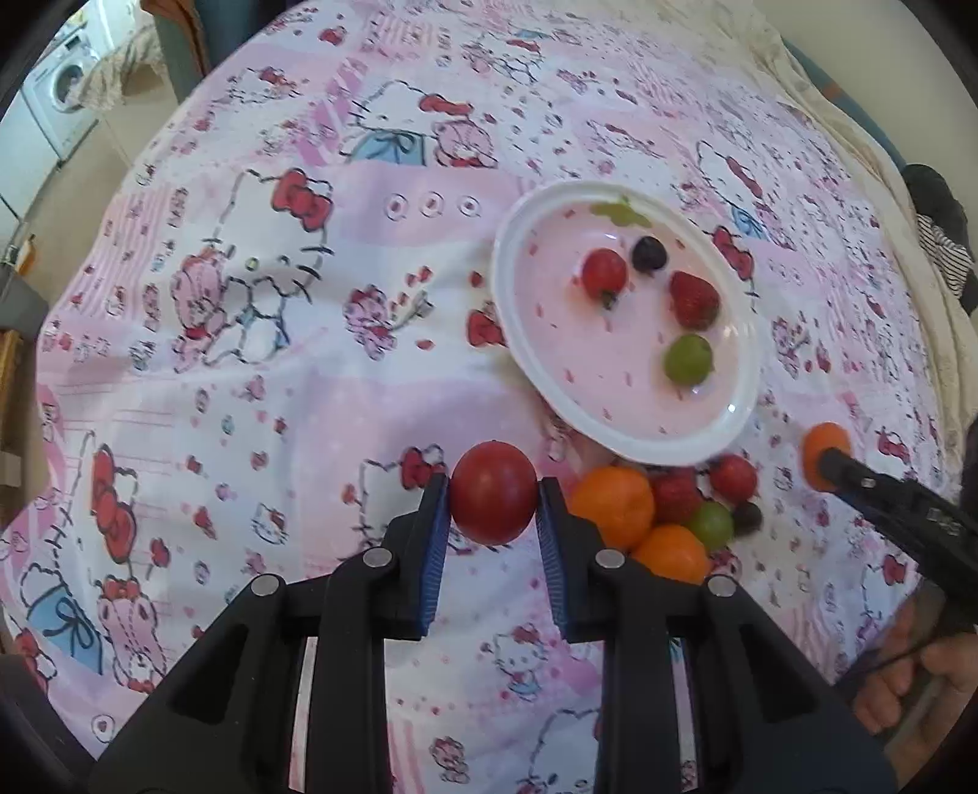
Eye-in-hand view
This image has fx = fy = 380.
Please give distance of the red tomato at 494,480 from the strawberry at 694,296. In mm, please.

200 mm.

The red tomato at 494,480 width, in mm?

27 mm.

